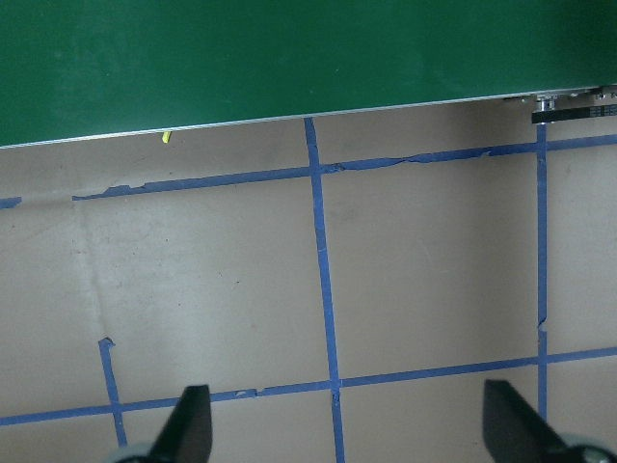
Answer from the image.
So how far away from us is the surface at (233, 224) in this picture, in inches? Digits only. 18.9
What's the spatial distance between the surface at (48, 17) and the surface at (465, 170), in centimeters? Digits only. 41.4
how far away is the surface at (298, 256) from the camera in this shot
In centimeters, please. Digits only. 48.9
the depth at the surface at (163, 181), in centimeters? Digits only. 46.9
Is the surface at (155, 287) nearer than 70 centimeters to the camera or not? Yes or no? yes
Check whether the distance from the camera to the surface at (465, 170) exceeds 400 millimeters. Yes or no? yes
